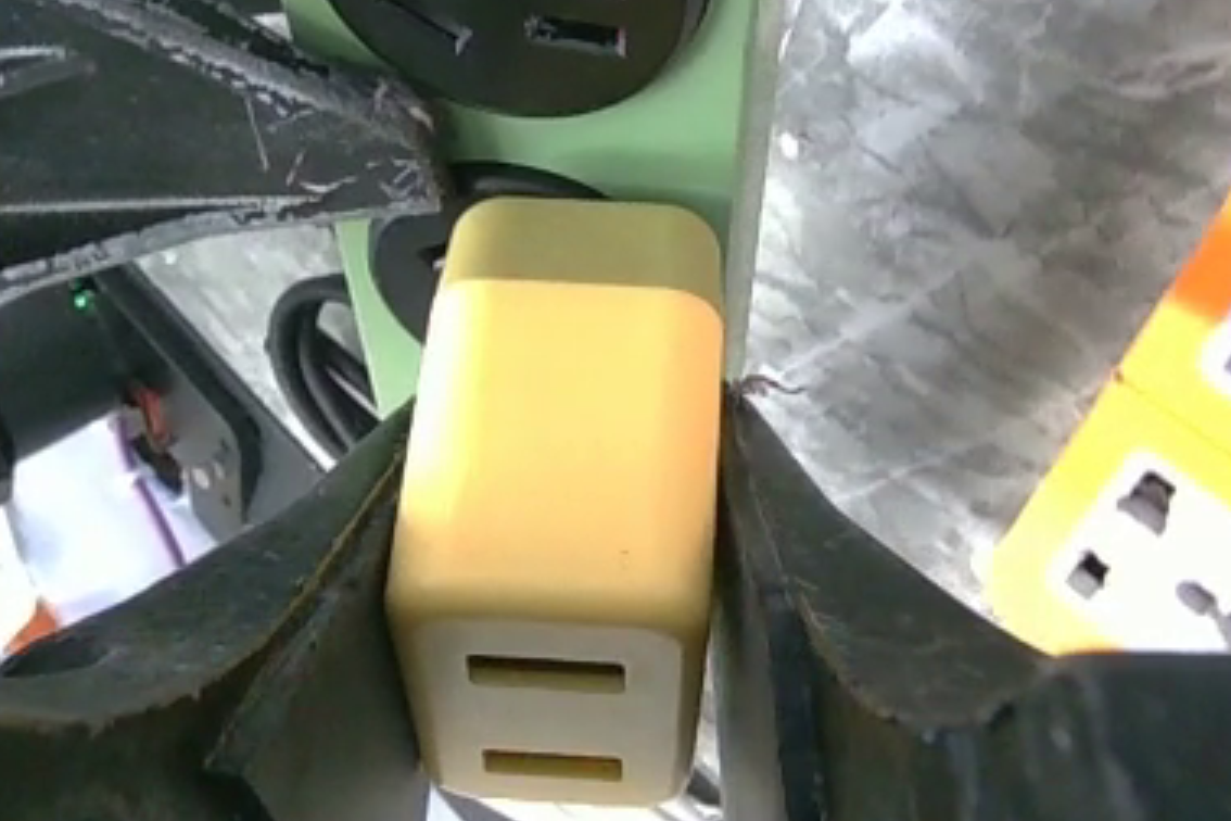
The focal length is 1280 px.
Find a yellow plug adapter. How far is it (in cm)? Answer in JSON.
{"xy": [555, 477], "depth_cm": 10.3}
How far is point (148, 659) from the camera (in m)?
0.076
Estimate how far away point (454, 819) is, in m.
0.523
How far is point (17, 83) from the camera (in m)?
0.123
